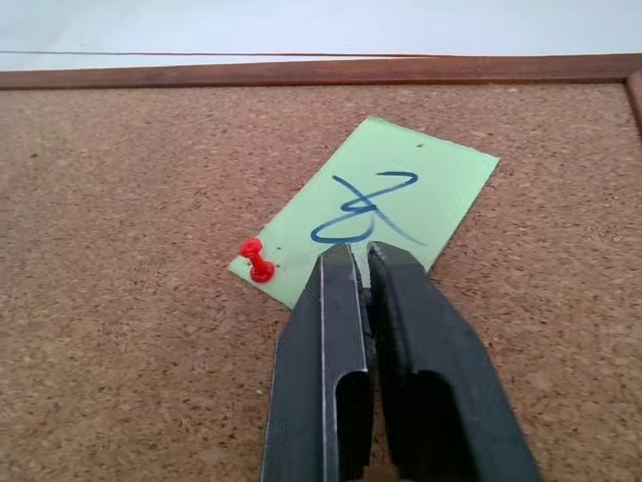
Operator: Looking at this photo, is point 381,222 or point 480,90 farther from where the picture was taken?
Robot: Point 480,90.
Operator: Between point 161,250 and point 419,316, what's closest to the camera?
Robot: Point 419,316.
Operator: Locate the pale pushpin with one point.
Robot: No pale pushpin in this image.
